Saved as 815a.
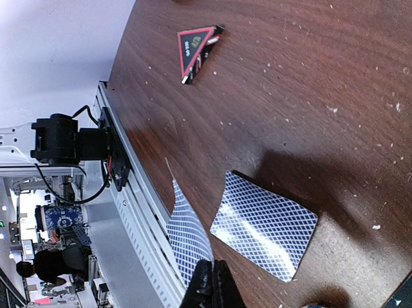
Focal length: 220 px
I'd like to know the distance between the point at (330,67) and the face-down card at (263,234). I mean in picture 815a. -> 13 centimeters
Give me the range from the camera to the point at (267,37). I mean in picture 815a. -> 15 centimeters
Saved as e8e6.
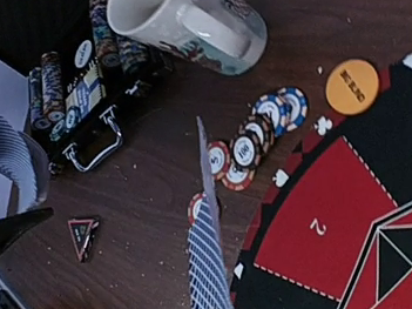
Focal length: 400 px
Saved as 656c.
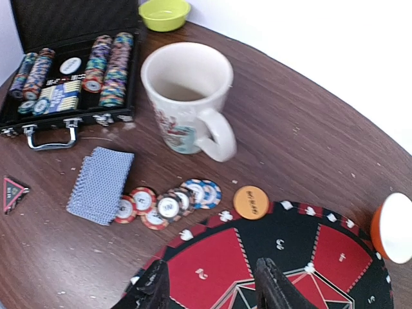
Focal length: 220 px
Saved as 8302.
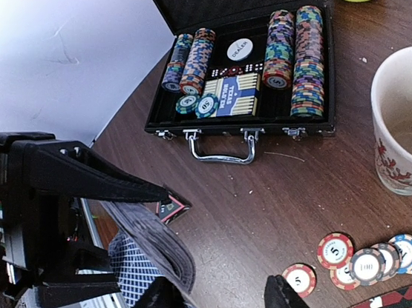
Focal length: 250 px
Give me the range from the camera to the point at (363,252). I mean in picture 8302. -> 21 centimeters
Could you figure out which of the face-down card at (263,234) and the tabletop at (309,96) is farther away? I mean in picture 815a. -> the face-down card
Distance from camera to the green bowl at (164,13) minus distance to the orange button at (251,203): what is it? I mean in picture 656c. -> 14 centimeters
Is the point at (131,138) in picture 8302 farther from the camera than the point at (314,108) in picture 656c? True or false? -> true
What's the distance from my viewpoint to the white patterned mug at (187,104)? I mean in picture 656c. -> 20 centimeters
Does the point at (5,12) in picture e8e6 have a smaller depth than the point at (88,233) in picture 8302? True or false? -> false
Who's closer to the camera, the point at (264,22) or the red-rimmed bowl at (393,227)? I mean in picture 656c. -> the red-rimmed bowl at (393,227)
